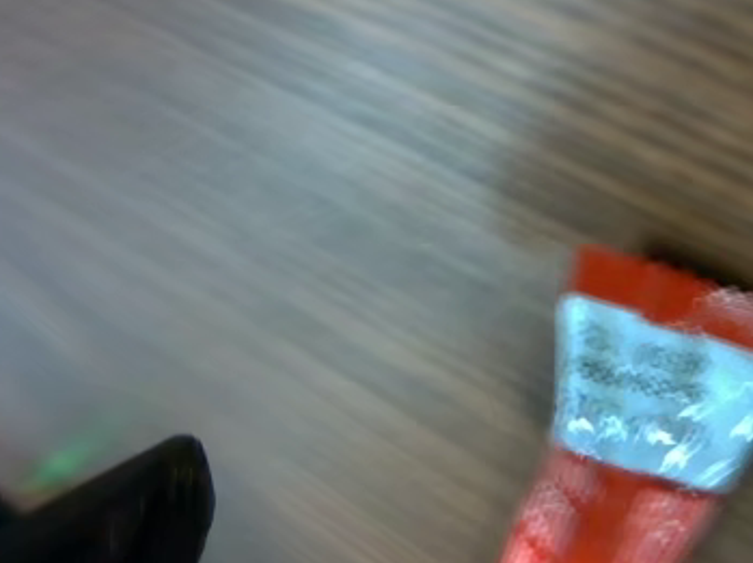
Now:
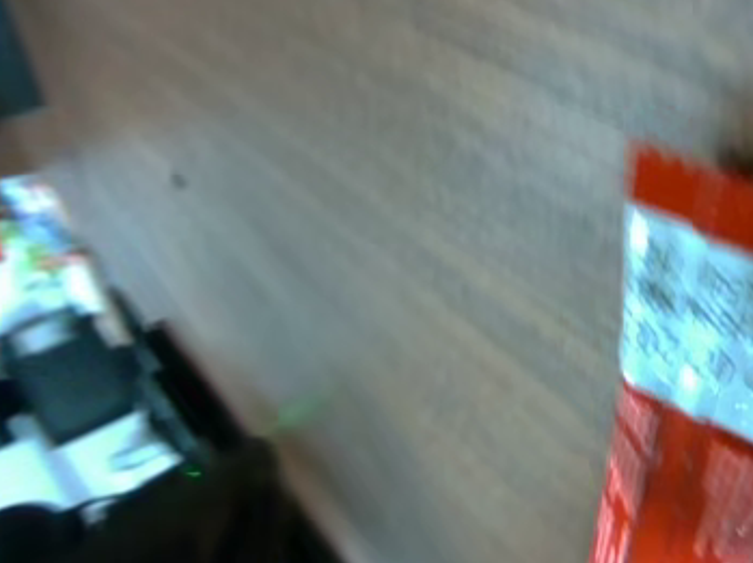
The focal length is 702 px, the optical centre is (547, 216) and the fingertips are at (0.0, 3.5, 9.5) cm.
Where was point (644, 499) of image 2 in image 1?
[572, 539]
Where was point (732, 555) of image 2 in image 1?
out of view
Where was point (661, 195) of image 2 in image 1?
[603, 289]
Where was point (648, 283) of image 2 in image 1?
[589, 359]
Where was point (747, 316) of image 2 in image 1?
[682, 382]
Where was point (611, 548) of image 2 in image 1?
out of view
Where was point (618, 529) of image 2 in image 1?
out of view
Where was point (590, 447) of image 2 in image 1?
[486, 485]
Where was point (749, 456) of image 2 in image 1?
[673, 494]
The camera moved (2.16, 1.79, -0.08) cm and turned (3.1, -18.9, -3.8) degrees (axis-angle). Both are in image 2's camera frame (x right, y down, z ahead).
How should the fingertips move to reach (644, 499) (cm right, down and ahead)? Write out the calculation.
Match in image 1: (572, 539)
Lens distortion: small
Without the rotation = (572, 539) rotated by (-3.1, 18.9, 3.8) degrees = (794, 619)
Disparity in x = 794 - 644 = 150 px
Pixels from centre = 794 - 547 = 247 px
Depth = (focal length * move right - pixels from centre * move ahead) / disparity = (702 * 2.16 - 247 * (-0.08)) / 150 = (1516.32 - (-19.76)) / 150 = 1536.08 / 150 = 10.2 cm
Right of the camera = (x - centre x) * depth / focal length = (644 - 547) * 10.2 / 702 = 1.4 cm
Down from the camera = (y - centre y) * depth / focal length = (499 - 216) * 10.2 / 702 = 4.1 cm
From the fingertips = (right, down, depth) - fingertips = (1.4, 4.1, 10.2) - (0.0, 3.5, 9.5) = (1.4, 0.6, 0.7) cm
Between the fingers? yes
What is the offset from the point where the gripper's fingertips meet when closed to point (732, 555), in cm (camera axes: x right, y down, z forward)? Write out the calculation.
Match in image 1: out of view, so can't triangulate
Estimated depth ≈ 10.2 cm
Right of the camera = (x - centre x) * depth / focal length = (732 - 547) * 10.2 / 702 = 2.7 cm
Down from the camera = (y - centre y) * depth / focal length = (555 - 216) * 10.2 / 702 = 4.9 cm
From the fingertips = (right, down, depth) - fingertips = (2.7, 4.9, 10.2) - (0.0, 3.5, 9.5) = (2.7, 1.4, 0.7) cm
Between the fingers? maybe
